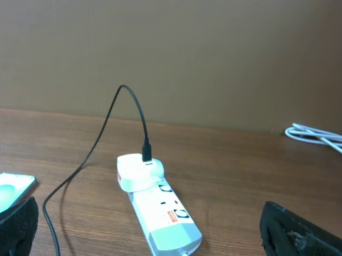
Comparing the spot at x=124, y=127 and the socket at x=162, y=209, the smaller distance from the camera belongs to the socket at x=162, y=209.
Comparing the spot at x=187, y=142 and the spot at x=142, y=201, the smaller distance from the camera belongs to the spot at x=142, y=201.
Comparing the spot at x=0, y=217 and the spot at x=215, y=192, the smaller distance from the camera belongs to the spot at x=0, y=217.
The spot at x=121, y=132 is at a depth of 0.569 meters.
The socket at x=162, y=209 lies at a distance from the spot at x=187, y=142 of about 0.255 meters.
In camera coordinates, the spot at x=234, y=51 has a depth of 0.564 meters.
